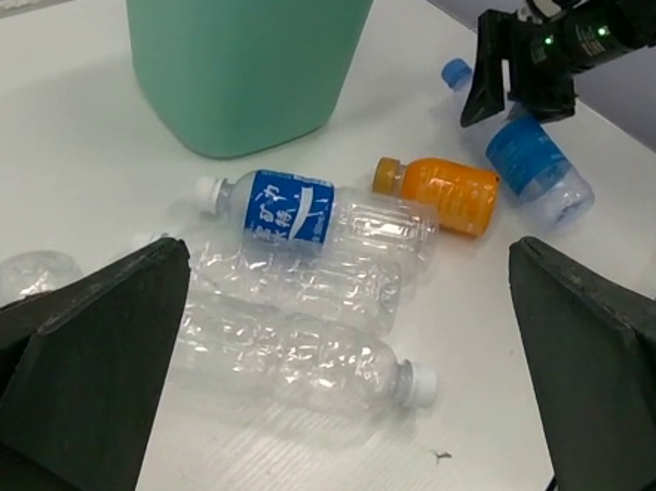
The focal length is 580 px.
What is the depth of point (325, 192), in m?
0.486
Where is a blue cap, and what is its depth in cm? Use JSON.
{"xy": [457, 70], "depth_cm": 66.8}
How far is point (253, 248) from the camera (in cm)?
49.4
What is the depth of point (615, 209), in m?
0.666
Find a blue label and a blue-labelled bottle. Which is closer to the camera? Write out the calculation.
Blue label: at (288, 206), depth ≈ 47.2 cm
Blue-labelled bottle: at (512, 141), depth ≈ 60.0 cm
Compare the depths: 47.2 < 60.0
Answer: blue label
